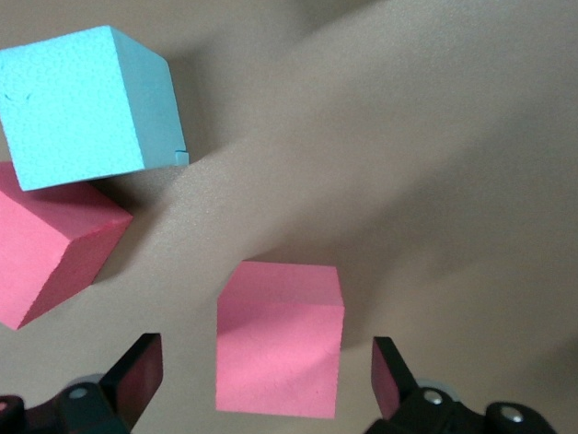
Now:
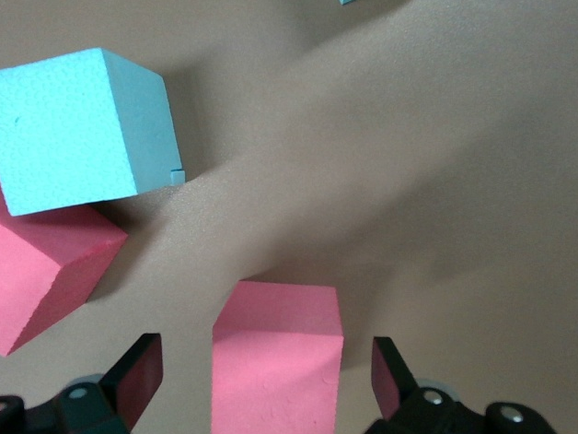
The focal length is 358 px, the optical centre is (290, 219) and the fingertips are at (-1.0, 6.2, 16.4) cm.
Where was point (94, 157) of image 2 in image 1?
[103, 132]
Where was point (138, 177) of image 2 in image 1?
[145, 152]
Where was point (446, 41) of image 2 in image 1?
[442, 24]
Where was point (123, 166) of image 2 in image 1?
[131, 140]
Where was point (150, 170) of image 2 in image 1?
[156, 147]
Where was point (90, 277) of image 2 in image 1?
[96, 257]
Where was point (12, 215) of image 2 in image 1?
[23, 189]
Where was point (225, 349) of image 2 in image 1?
[230, 322]
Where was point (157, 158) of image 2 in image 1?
[163, 137]
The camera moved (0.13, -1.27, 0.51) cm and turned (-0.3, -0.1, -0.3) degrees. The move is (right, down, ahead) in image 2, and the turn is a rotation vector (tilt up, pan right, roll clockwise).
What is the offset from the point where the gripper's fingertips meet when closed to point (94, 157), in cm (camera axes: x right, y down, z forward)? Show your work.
Match in image 1: (103, 132)
Lens distortion: small
Without the rotation = (103, 132) rotated by (0.3, 0.1, 0.3) degrees = (104, 129)
Parallax in y = 129 - 157 = -28 px
Pixels from centre = 129 - 219 = -90 px
Depth = (focal length * move down - pixels from centre * move ahead) / parallax = (358 * (-1.27) - (-90) * 0.51) / (-28) = (-454.66 - (-45.9)) / (-28) = -408.76 / (-28) = 14.6 cm
Right of the camera = (x - centre x) * depth / focal length = (94 - 290) * 14.6 / 358 = -8.0 cm
Down from the camera = (y - centre y) * depth / focal length = (157 - 219) * 14.6 / 358 = -2.5 cm
From the fingertips = (right, down, depth) - fingertips = (-8.0, -2.5, 14.6) - (-1.0, 6.2, 16.4) = (-7.0, -8.7, -1.8) cm
Is that point where the fingertips would close? no
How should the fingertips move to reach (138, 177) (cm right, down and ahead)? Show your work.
Match in image 1: (145, 152)
Lens distortion: small
Without the rotation = (145, 152) rotated by (0.3, 0.1, 0.3) degrees = (146, 149)
Parallax in y = 149 - 177 = -28 px
Pixels from centre = 149 - 219 = -70 px
Depth = (focal length * move down - pixels from centre * move ahead) / parallax = (358 * (-1.27) - (-70) * 0.51) / (-28) = (-454.66 - (-35.7)) / (-28) = -418.96 / (-28) = 15.0 cm
Right of the camera = (x - centre x) * depth / focal length = (138 - 290) * 15.0 / 358 = -6.4 cm
Down from the camera = (y - centre y) * depth / focal length = (177 - 219) * 15.0 / 358 = -1.8 cm
From the fingertips = (right, down, depth) - fingertips = (-6.4, -1.8, 15.0) - (-1.0, 6.2, 16.4) = (-5.4, -8.0, -1.4) cm
Is that point where the fingertips would close? no
